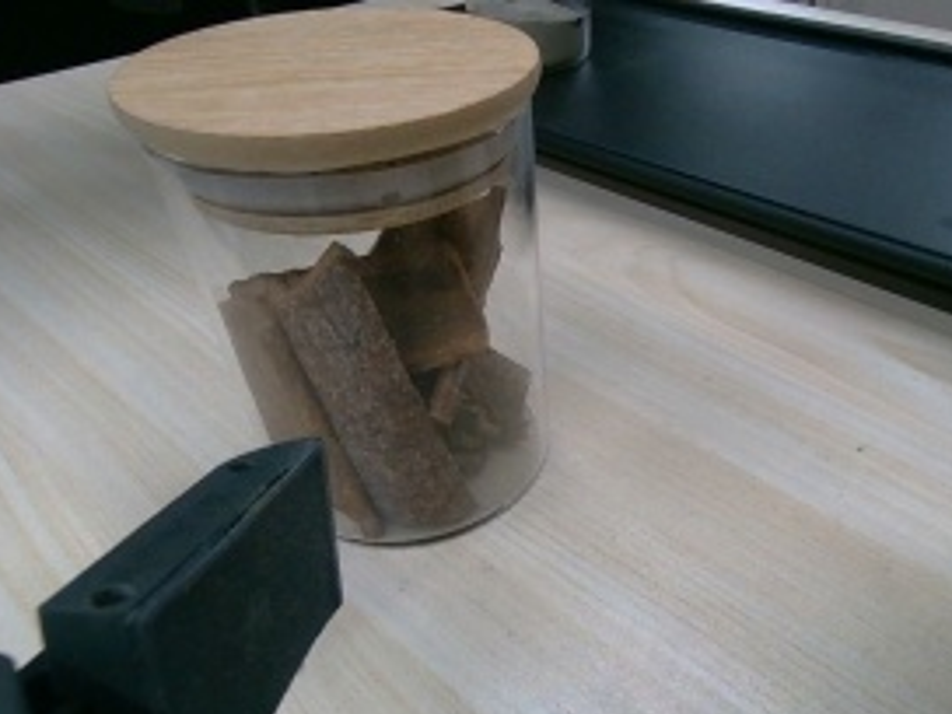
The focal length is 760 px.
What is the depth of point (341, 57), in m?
0.125
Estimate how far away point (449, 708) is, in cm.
13.2
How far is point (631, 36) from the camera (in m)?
0.401
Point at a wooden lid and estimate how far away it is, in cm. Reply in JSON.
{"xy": [309, 92], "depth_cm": 11.2}
